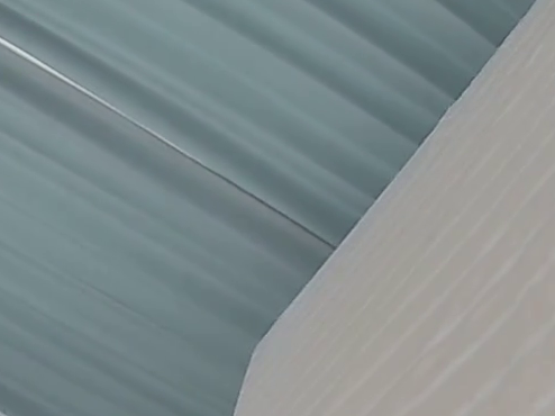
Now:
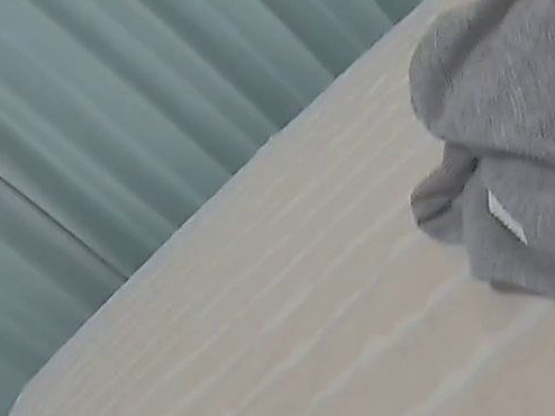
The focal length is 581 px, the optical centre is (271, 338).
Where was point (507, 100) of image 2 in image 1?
out of view
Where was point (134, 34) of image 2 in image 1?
[311, 33]
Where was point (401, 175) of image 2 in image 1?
out of view
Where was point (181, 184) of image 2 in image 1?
[368, 157]
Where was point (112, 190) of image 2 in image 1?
[311, 169]
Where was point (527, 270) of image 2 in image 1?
out of view
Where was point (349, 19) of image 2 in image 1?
out of view
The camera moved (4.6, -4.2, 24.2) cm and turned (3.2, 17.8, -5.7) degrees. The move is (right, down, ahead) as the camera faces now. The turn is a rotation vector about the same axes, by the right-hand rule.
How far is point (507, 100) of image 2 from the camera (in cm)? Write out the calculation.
Same point in image 1: out of view, so can't triangulate
Estimated depth ~ 27.4 cm
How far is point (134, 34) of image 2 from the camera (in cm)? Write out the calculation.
Same point in image 1: (311, 33)
Lens distortion: too large to triangulate
Estimated depth ~ 129.6 cm
